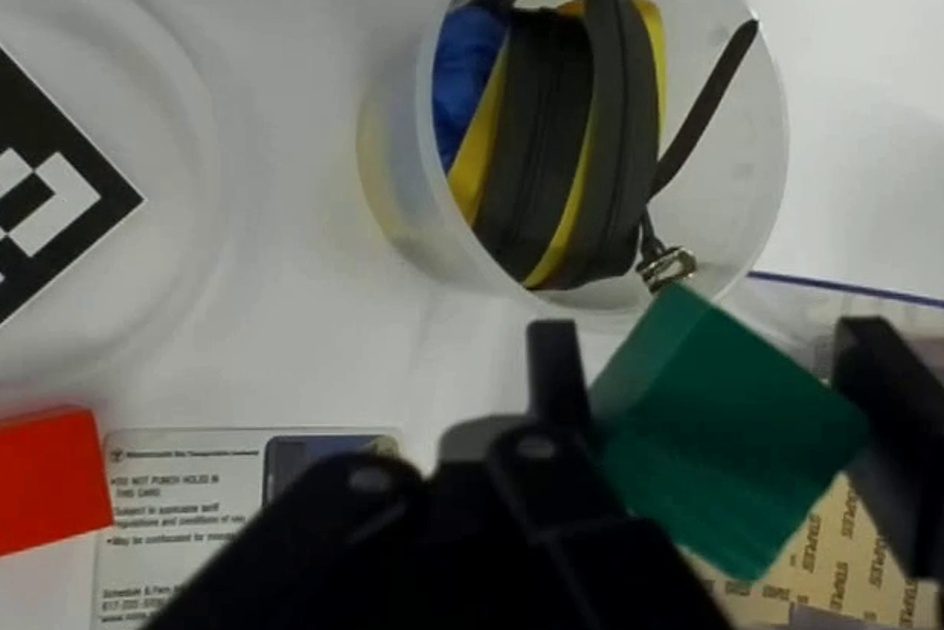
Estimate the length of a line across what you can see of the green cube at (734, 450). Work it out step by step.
Real size ≈ 3.4 cm
Edges: (610, 358), (812, 509)
Size in the image = √((812 − 610)² + (509 − 358)²) = 252 px
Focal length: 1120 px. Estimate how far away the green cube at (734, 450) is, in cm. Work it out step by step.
Distance = focal length × real size / size in the image = 1120 × 3.4 / 252 = 15.1 cm
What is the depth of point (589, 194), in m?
0.306
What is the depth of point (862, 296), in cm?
43.0
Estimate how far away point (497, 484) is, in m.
0.120
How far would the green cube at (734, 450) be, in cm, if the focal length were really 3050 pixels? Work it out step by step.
Distance = focal length × real size / size in the image = 3050 × 3.4 / 252 = 41.2 cm
